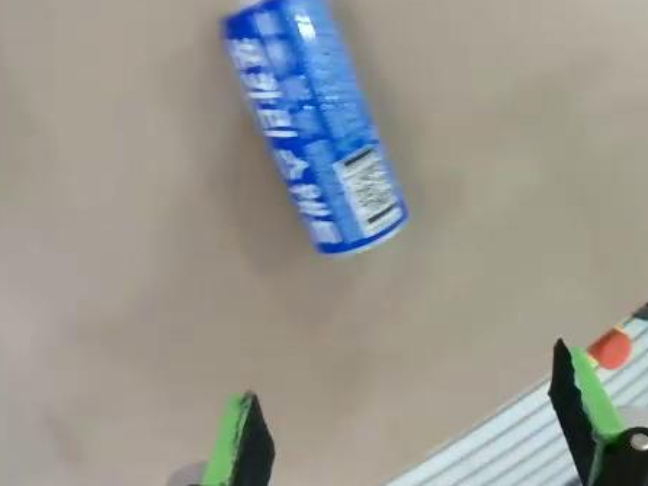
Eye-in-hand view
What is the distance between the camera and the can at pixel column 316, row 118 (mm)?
About 237 millimeters
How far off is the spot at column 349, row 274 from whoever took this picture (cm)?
About 31.3 centimeters
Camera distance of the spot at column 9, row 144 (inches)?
About 10.3 inches
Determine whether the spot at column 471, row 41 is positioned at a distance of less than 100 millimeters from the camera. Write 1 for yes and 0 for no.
0
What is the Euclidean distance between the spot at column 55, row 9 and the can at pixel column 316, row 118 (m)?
About 0.163 meters
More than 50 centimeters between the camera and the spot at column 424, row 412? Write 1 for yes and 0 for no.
0
